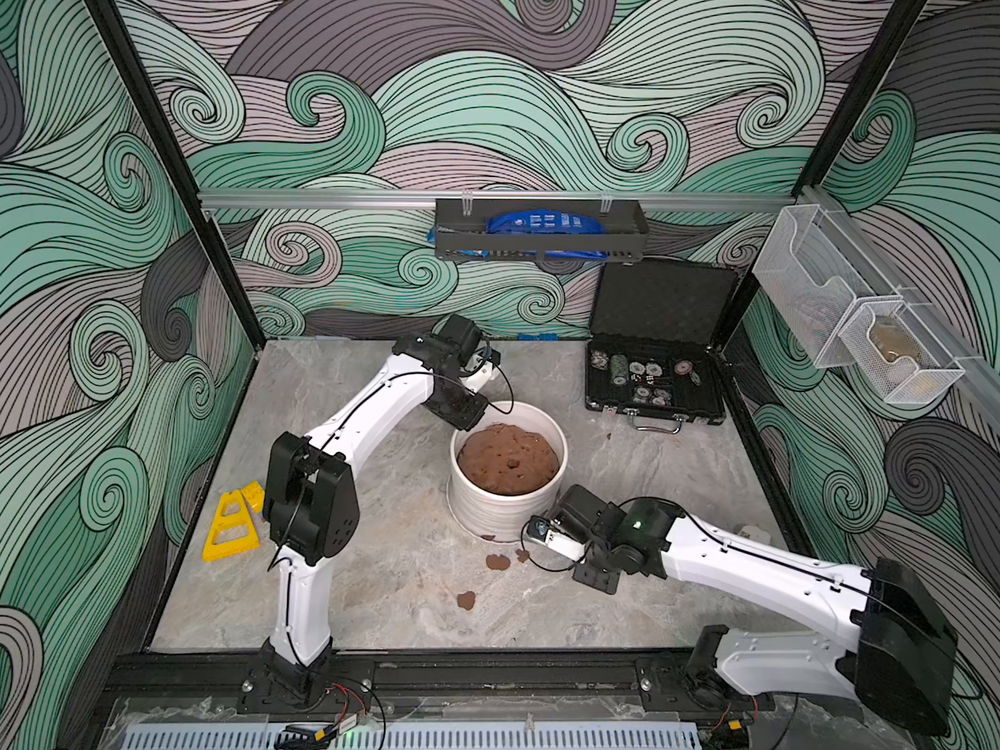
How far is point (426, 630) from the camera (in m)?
0.802
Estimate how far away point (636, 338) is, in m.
1.189
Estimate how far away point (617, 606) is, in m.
0.828
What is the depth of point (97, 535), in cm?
73.2
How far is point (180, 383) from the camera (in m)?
0.947
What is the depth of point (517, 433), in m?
0.920
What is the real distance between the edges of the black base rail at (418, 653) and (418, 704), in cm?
6.8
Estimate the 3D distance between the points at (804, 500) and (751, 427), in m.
0.203
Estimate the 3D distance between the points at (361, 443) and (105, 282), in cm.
54.2
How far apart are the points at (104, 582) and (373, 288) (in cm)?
75.1
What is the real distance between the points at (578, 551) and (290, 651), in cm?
41.4
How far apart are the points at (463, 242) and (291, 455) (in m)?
0.549
